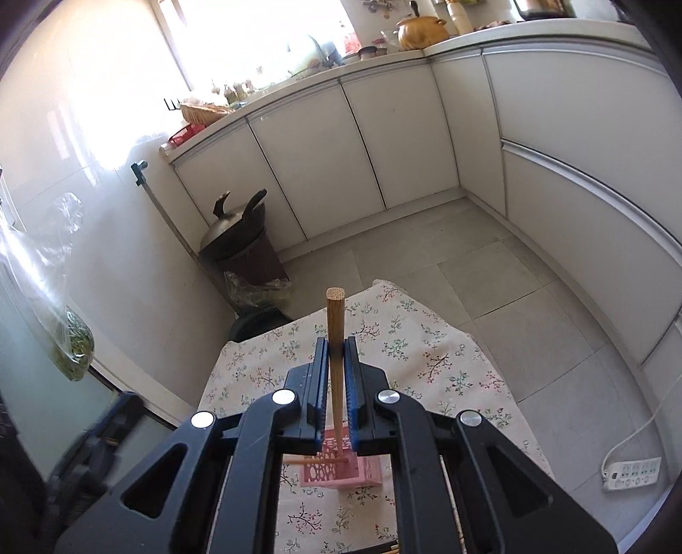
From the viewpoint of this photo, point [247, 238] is 36.2 in away.
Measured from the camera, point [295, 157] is 39.4 in away.
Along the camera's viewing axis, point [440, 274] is 35.4 in out.
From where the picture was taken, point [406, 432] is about 2.4 in away.
